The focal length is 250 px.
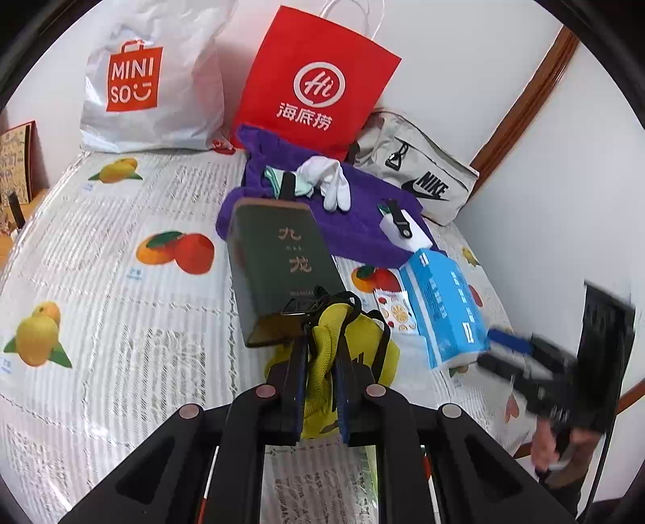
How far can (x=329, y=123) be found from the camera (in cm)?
37.8

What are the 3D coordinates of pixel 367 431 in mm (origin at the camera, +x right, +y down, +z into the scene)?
(15, 46, 65)

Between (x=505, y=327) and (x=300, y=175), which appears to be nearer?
(x=300, y=175)

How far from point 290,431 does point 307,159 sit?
0.42 metres

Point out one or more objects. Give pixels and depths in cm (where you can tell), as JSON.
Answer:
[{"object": "dark green box", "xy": [278, 258], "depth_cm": 18.6}, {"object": "yellow pouch", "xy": [357, 343]}, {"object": "tissue pack", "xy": [440, 306], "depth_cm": 27.5}, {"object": "purple towel", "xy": [363, 234]}, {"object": "black clip", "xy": [407, 230], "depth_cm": 36.5}, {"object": "Miniso bag", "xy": [149, 85]}]

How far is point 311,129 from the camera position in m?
0.38

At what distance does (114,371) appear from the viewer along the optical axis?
13.2 cm

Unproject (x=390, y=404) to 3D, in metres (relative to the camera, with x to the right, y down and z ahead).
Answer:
(0.023, 0.040, 0.069)

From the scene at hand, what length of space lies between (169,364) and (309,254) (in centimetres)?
14.5

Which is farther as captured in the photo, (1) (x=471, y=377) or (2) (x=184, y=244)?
(1) (x=471, y=377)

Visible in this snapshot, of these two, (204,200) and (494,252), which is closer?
(204,200)

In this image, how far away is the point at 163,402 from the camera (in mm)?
139

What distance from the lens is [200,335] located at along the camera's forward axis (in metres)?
0.19

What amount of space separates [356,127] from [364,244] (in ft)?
0.84

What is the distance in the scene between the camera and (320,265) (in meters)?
0.20

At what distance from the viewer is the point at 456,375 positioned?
28.3 cm

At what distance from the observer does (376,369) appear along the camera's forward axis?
0.505 feet

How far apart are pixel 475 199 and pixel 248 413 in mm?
897
